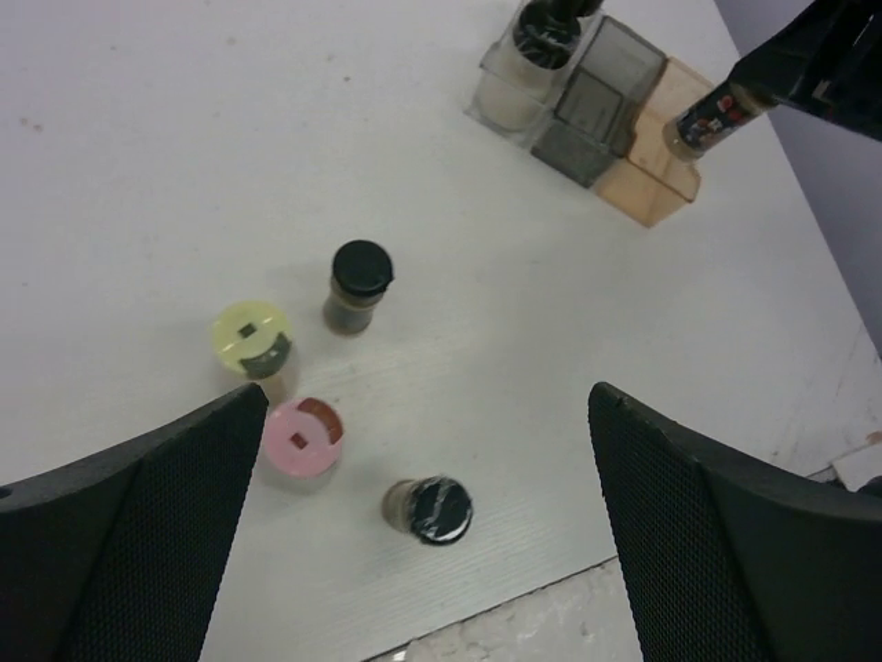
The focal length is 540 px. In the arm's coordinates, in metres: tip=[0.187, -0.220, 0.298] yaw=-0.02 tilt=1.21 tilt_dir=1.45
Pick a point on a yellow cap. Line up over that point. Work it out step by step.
Yellow cap: pixel (252, 334)
Where the gripper would land: (332, 493)
Error right in the picture ≈ -0.062 m
Error up in the picture ≈ 0.083 m
Picture right, in the arm's axes = (cos(yaw), sin(yaw)) = (cos(-0.02), sin(-0.02)) = (1.000, -0.020)
Picture up, in the arm's axes = (-sin(yaw), cos(yaw)) = (0.020, 1.000)
Move = error right * picture right + error up * picture up = -0.062 * (1.000, -0.020) + 0.083 * (0.020, 1.000) = (-0.060, 0.084) m
Goal = tip + move = (0.187, -0.220) + (-0.060, 0.084) = (0.127, -0.136) m
Length of the move = sqrt((-0.060)^2 + 0.084^2) = 0.103 m
Lined up before the move (within 0.02 m)? 0.103 >= 0.02, so no
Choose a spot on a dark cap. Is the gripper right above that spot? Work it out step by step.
Dark cap: pixel (363, 265)
Where the gripper would land: (332, 493)
Error right in the picture ≈ 0.001 m
Error up in the picture ≈ 0.138 m
Picture right, in the arm's axes = (cos(yaw), sin(yaw)) = (cos(-0.02), sin(-0.02)) = (1.000, -0.020)
Picture up, in the arm's axes = (-sin(yaw), cos(yaw)) = (0.020, 1.000)
Move = error right * picture right + error up * picture up = 0.001 * (1.000, -0.020) + 0.138 * (0.020, 1.000) = (0.004, 0.138) m
Goal = tip + move = (0.187, -0.220) + (0.004, 0.138) = (0.191, -0.082) m
Length of the move = sqrt(0.004^2 + 0.138^2) = 0.138 m
Lined up (within 0.02 m)? 0.138 >= 0.02, so no
